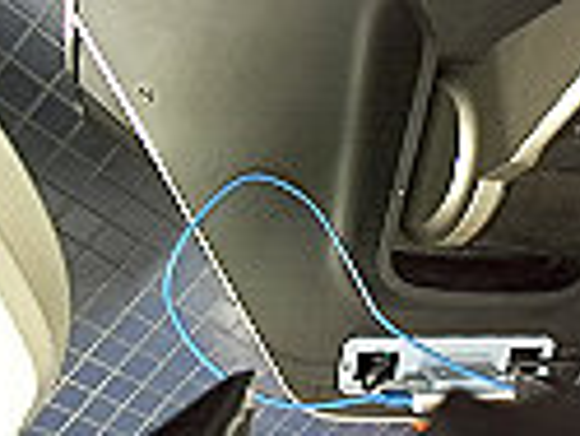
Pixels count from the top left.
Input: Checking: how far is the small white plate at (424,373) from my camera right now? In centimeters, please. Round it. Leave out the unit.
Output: 37
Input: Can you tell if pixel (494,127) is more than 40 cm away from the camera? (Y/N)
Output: N.
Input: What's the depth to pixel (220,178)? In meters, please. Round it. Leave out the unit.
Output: 0.30
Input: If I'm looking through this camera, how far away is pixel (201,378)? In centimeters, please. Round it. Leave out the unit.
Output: 73
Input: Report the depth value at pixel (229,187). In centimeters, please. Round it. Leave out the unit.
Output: 30
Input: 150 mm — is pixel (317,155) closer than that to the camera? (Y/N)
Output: N.
